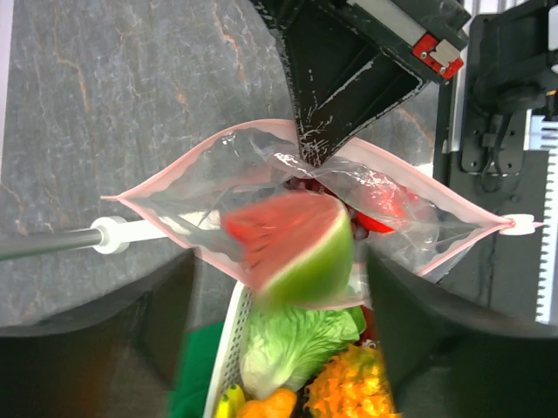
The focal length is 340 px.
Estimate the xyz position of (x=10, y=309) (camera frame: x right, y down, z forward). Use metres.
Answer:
(-0.469, 0.171, 0.581)

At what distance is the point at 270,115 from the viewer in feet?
1.609

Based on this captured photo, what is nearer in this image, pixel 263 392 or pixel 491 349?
pixel 491 349

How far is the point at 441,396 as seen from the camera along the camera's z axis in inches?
3.00

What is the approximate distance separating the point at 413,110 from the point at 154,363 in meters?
0.446

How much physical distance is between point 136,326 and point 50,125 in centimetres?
62.3

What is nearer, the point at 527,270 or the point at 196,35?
the point at 527,270

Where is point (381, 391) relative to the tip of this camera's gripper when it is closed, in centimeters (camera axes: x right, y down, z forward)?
(9.4, 15.3, 17.1)

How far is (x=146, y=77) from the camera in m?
0.532

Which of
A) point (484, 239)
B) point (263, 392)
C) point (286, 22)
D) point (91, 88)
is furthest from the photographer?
point (91, 88)

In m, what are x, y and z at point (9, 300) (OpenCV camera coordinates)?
(-0.473, 0.154, 0.582)

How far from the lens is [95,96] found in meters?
0.551

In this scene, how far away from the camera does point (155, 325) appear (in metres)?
0.099

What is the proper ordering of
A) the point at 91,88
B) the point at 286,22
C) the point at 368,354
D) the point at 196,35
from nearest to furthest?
the point at 286,22 → the point at 368,354 → the point at 196,35 → the point at 91,88

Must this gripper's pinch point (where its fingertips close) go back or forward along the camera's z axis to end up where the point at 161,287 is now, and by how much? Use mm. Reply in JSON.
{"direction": "back", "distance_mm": 46}

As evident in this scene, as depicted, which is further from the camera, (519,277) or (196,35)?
(196,35)

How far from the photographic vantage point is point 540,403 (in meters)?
0.052

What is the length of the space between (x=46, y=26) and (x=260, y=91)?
1.313 ft

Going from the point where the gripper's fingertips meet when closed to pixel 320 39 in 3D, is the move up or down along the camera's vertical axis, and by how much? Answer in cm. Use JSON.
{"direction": "up", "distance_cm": 9.0}

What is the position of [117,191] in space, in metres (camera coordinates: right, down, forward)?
(-0.265, -0.031, 0.540)

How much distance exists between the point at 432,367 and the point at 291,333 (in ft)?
1.034

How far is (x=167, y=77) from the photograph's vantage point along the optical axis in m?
0.524

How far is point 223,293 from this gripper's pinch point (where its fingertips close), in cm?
37.8

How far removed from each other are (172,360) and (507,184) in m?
0.450

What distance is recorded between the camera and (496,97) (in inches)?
13.39

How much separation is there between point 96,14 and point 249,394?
621mm

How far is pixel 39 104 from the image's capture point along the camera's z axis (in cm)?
57.3
